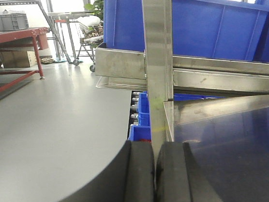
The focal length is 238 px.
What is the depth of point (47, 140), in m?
1.793
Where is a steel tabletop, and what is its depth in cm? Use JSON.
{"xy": [242, 160], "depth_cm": 33.4}
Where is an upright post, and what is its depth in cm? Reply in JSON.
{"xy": [157, 58], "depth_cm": 54.6}
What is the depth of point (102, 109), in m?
2.341
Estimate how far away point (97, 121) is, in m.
2.080
